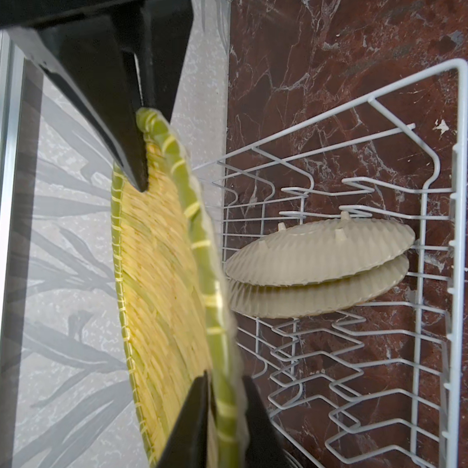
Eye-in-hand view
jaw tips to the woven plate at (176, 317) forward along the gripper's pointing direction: 5.3 cm
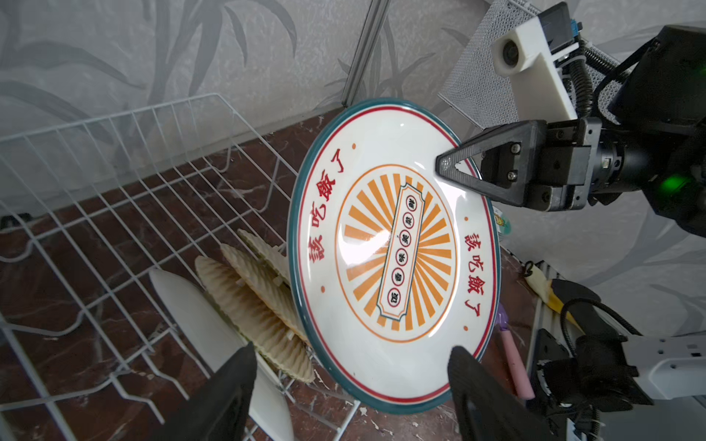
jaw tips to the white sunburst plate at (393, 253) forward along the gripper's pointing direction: 9.2 cm
